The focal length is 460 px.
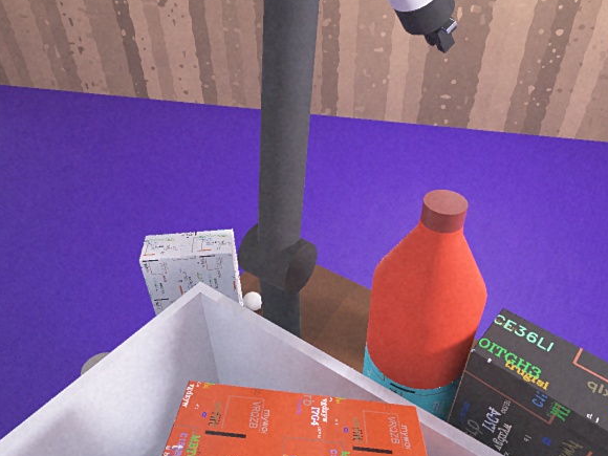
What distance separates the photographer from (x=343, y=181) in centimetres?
225.2

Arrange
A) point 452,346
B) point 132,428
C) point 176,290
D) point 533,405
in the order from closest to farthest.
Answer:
point 533,405, point 452,346, point 132,428, point 176,290

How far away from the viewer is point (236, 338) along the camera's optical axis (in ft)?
1.478

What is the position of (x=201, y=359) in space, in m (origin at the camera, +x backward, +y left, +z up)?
(-0.490, 0.107, -0.138)

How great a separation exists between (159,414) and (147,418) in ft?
0.054

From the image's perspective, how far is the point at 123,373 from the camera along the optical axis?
0.399 meters

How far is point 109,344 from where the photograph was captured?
1508 mm

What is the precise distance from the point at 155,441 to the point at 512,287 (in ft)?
4.933

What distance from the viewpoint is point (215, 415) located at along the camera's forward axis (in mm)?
301

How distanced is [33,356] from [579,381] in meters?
1.591

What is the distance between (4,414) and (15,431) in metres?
1.228

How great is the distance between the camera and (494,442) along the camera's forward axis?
35.7cm

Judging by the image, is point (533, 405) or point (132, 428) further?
point (132, 428)

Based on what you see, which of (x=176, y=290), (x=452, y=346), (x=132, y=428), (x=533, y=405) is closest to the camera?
(x=533, y=405)

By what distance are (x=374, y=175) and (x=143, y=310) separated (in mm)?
1262

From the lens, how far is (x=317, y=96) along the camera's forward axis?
280.1 cm

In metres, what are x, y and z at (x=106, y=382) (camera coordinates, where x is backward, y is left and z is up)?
(-0.386, 0.163, -0.127)

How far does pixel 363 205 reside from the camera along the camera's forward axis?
208.9 cm

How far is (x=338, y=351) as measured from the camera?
1.947ft

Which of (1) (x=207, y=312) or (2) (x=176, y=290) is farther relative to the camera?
(2) (x=176, y=290)

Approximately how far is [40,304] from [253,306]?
52.73 inches

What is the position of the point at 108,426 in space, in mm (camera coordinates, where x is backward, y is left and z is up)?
(-408, 170, -172)
